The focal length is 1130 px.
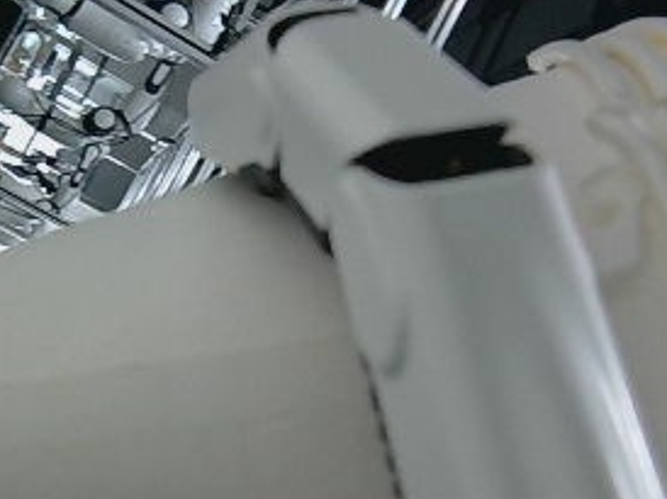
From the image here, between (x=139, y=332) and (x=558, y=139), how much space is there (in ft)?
0.166

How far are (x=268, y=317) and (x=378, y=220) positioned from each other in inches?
0.84

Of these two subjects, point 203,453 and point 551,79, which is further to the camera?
point 551,79

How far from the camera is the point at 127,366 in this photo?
0.402ft

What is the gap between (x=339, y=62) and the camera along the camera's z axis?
12.3cm

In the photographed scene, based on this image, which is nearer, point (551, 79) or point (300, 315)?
point (300, 315)

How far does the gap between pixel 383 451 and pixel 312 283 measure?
0.019m

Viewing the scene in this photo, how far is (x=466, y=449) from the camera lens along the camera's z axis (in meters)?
0.097

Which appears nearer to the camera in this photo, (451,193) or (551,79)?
(451,193)

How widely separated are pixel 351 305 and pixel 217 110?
4.3cm

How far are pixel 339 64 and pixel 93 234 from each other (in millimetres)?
40

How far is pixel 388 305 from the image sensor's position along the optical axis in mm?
103

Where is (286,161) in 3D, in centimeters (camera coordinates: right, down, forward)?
(-0.5, -0.9, 12.2)

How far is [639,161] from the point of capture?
0.416ft

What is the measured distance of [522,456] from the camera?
9.6 cm

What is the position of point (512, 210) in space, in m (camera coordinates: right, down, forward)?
(0.016, -0.003, 0.104)

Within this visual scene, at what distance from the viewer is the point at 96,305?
0.422 ft

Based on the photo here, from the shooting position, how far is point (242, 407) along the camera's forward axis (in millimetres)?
119

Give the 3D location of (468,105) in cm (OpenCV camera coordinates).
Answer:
(1.3, -1.4, 11.4)

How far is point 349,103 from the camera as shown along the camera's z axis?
4.57 inches
